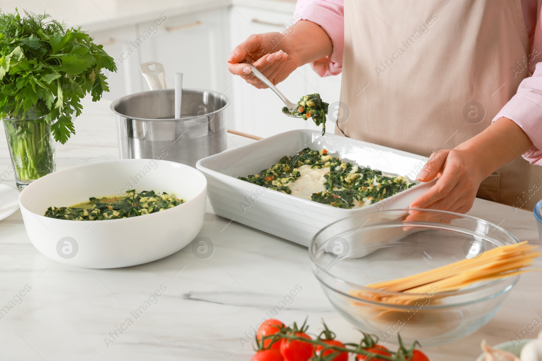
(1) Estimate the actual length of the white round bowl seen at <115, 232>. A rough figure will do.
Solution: approx. 227 mm
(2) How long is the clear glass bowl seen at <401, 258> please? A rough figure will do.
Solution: approx. 238 mm
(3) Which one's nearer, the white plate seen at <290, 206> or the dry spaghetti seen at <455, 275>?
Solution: the dry spaghetti
